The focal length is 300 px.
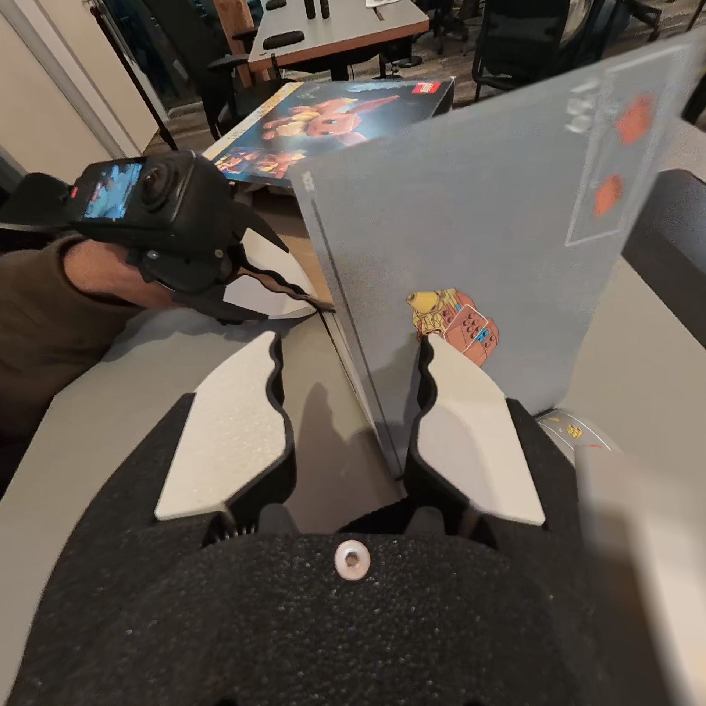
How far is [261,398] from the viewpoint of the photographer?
0.289 feet

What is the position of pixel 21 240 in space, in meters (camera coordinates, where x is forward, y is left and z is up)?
(0.311, 0.348, 0.118)

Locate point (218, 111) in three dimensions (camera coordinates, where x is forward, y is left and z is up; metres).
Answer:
(1.671, 0.756, 1.360)

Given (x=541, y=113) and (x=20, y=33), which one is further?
(x=20, y=33)

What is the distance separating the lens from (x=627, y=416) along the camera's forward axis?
206 millimetres

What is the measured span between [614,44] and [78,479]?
429.5 centimetres

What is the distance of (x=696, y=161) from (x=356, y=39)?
1.405 meters

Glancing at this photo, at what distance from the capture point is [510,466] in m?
0.071

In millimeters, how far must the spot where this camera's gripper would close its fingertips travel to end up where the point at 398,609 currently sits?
111

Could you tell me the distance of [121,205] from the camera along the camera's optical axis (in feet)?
0.489

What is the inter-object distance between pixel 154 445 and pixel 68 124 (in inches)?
126.43

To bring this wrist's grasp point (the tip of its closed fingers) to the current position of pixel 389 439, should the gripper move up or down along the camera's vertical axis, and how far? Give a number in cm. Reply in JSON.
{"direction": "down", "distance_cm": 6.0}

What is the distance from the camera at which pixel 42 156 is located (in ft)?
6.025

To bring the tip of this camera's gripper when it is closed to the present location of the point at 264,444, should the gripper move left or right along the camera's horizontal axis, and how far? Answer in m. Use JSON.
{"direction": "left", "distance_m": 0.022}

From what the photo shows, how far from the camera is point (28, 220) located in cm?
30.9

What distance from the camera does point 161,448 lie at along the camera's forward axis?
7.3 cm

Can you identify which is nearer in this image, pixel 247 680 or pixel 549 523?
pixel 247 680

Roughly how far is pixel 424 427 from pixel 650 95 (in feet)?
0.435

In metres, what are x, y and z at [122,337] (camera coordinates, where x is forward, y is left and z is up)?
(0.324, 0.252, 0.017)

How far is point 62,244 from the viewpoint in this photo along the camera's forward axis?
0.239 metres

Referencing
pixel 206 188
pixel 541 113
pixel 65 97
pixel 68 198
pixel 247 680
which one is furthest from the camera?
pixel 65 97

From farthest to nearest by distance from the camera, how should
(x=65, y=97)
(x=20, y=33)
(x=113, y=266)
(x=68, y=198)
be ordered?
(x=65, y=97), (x=20, y=33), (x=113, y=266), (x=68, y=198)

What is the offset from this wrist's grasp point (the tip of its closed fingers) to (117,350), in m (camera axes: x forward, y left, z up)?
(0.170, 0.250, -0.006)

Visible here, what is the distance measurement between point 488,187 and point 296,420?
0.662ft

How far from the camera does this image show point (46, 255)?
0.774 ft

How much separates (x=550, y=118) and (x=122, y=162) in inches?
7.73

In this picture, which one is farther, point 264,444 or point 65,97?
point 65,97
